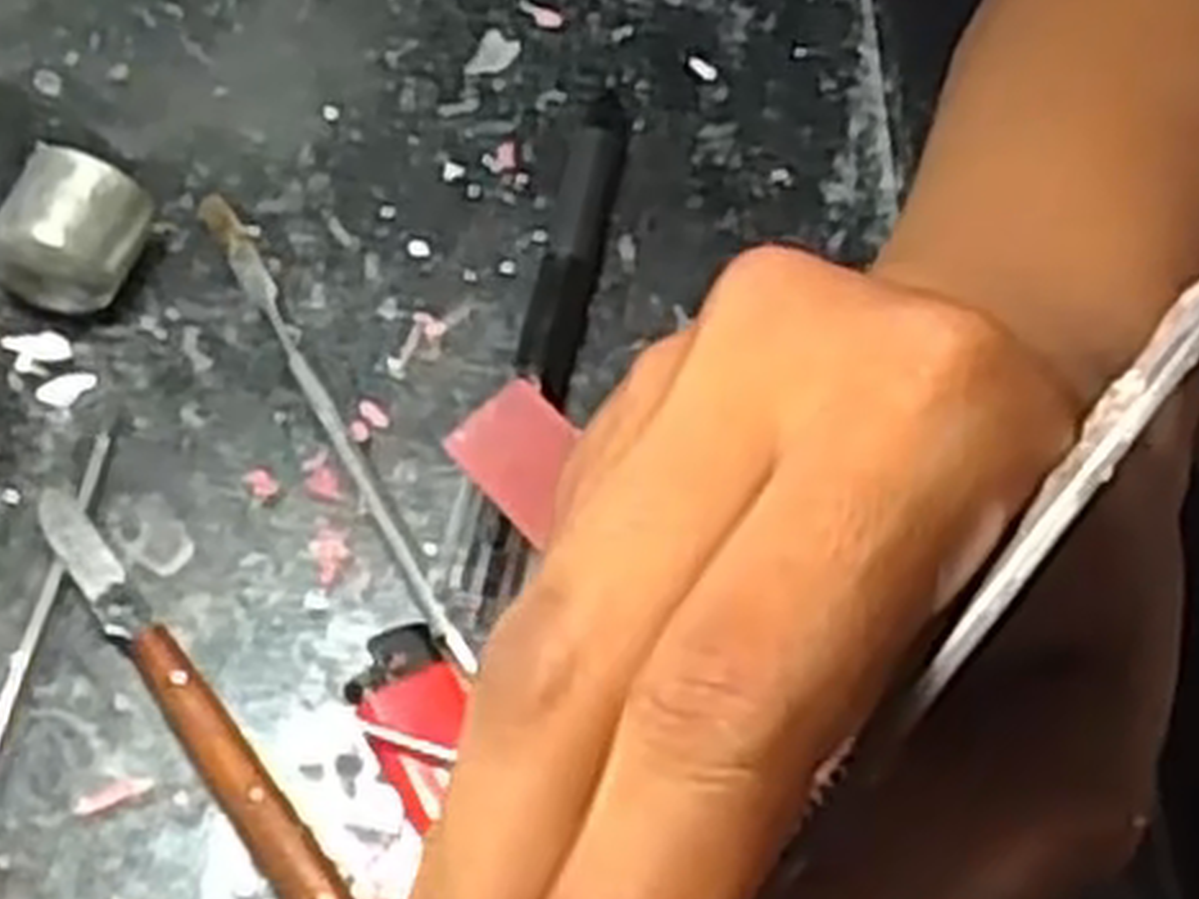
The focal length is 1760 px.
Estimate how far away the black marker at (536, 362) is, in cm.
38.6
